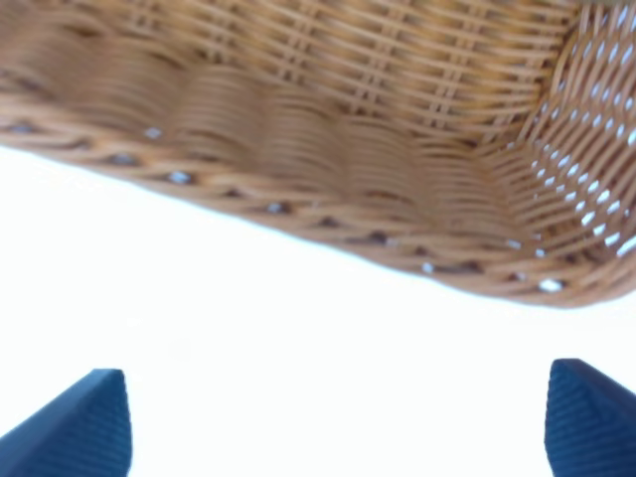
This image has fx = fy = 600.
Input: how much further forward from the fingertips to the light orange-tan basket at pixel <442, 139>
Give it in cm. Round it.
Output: ~13 centimeters
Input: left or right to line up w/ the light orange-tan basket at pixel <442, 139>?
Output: right
